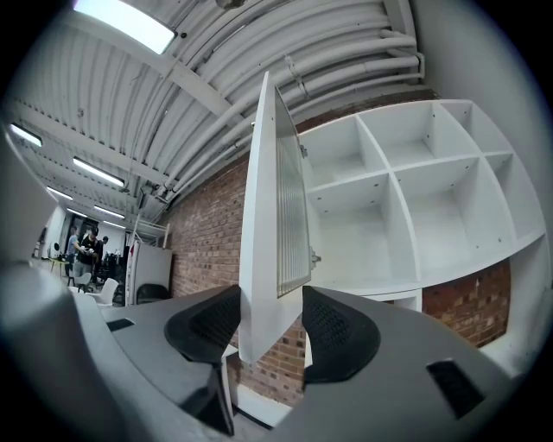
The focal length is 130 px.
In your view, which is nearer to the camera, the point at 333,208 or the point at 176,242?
the point at 333,208

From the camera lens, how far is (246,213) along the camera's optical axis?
4.31 inches

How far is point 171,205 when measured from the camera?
2480mm

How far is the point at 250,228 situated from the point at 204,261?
131.8 centimetres

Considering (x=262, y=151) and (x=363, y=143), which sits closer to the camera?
(x=262, y=151)

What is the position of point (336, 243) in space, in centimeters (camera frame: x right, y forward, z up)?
(26.7, 53.8, -9.4)

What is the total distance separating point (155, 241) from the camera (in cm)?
246.1

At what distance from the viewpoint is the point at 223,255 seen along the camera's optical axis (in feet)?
3.368

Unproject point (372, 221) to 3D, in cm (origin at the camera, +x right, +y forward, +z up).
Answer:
(41.1, 47.8, 0.1)

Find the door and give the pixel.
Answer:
[267, 243]

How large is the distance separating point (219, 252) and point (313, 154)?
1.018 meters

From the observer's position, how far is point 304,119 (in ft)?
3.313

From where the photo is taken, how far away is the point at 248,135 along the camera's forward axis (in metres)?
1.115

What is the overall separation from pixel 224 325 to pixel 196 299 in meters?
0.025

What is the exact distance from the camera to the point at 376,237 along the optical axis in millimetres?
455

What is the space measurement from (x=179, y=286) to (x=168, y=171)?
197.8 centimetres

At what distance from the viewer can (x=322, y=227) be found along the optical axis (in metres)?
0.589
